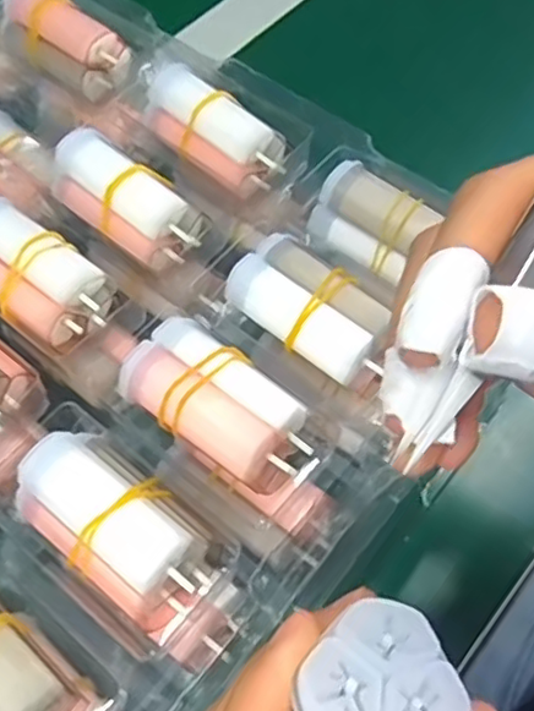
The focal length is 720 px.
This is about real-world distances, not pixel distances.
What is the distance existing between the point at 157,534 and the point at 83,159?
6.41 inches

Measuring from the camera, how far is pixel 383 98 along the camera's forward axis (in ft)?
3.54

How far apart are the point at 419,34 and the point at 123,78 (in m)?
0.74

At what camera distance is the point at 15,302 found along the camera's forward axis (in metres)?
0.28

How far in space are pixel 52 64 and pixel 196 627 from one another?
0.856 feet

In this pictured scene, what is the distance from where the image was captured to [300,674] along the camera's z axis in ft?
0.49

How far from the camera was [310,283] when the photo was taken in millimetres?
267

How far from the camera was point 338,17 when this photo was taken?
1010 mm

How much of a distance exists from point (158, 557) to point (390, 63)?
96.4 centimetres

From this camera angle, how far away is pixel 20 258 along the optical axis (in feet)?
0.89

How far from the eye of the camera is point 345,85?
1085 millimetres

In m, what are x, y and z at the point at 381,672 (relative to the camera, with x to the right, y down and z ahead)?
(0.025, 0.068, 0.151)

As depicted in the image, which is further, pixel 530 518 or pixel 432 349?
pixel 530 518

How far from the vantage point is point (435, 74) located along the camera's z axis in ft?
3.32

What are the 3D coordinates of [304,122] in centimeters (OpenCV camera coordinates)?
(1.7, -10.5, 32.6)

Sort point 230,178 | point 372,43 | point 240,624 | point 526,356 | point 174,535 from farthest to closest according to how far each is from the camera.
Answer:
point 372,43, point 230,178, point 240,624, point 174,535, point 526,356

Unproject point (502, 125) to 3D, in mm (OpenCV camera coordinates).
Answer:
(337, -328, 1017)

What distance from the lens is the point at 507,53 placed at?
0.93m

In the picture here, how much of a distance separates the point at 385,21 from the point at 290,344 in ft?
2.84

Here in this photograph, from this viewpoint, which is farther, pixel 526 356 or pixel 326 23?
pixel 326 23

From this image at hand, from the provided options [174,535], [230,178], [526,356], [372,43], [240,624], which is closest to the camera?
[526,356]

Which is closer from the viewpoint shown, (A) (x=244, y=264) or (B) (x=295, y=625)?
(B) (x=295, y=625)

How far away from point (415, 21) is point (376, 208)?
798 millimetres
